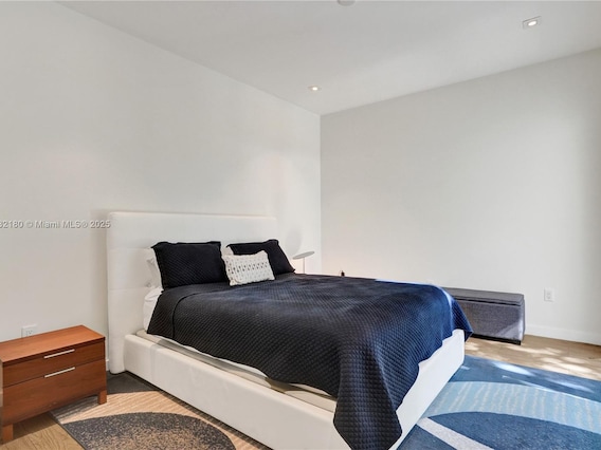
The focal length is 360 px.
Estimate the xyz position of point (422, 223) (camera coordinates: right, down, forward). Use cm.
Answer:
(152, -2, 440)

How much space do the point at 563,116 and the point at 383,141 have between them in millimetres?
1970

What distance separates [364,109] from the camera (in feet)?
16.2

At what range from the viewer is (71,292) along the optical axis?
2.76 m

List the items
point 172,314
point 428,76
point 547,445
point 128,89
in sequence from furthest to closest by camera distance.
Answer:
point 428,76
point 128,89
point 172,314
point 547,445

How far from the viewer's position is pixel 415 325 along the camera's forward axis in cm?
204

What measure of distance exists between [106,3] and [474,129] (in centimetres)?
368

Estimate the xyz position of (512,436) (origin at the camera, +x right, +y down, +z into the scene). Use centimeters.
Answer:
(115, 115, 191)

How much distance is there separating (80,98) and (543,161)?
4.24m

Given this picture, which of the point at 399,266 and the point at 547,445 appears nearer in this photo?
the point at 547,445

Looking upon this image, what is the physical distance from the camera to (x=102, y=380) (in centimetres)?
239

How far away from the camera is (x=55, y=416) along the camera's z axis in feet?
7.39

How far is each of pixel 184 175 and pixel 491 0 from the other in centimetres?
295

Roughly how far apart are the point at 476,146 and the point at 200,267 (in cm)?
324

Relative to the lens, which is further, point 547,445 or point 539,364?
point 539,364

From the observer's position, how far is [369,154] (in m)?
4.89

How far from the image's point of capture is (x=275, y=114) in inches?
182

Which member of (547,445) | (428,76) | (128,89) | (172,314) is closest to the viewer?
(547,445)

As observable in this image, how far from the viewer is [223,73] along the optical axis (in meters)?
3.91

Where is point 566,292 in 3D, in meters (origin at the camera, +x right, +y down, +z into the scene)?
(2.63, 0.66, 3.46)

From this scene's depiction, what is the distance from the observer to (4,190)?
2.45 m

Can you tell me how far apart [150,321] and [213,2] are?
238cm
